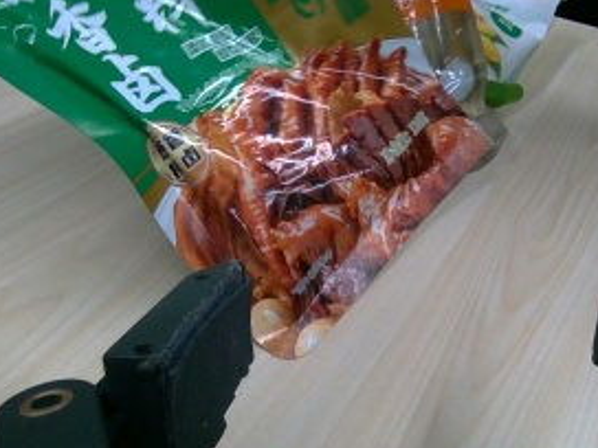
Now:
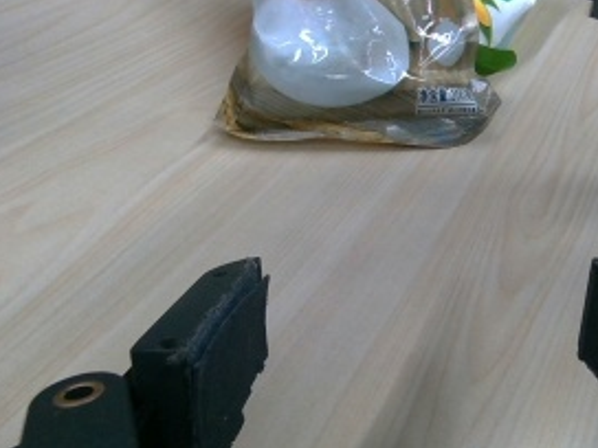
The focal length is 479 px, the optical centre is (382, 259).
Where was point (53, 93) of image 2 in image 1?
hidden
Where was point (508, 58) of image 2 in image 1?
[516, 91]
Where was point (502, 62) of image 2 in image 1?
[510, 96]
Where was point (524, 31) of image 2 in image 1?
[534, 64]
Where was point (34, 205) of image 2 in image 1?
[94, 232]
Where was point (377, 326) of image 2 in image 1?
[387, 337]
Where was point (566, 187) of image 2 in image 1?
[571, 209]
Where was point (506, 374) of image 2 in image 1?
[506, 382]
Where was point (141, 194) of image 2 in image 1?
hidden
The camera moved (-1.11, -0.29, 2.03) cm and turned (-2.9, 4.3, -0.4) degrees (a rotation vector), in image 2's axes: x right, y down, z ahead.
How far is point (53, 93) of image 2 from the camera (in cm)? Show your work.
In image 1: hidden, so can't triangulate
Estimated depth ≈ 24.2 cm
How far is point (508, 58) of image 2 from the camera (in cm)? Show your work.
In image 1: (516, 91)
Lens distortion: small
With the camera's turn undone = (516, 91) rotated by (2.9, -4.3, 0.4) degrees = (481, 67)
Disparity in x = 481 - 508 = -27 px
Pixels from centre = 481 - 382 = 99 px
Depth = (focal length · move right - pixels from centre · move ahead) / disparity = (479 · (-1.11) - 99 · 2.03) / (-27) = (-531.69 - 200.97) / (-27) = -732.66 / (-27) = 27.1 cm
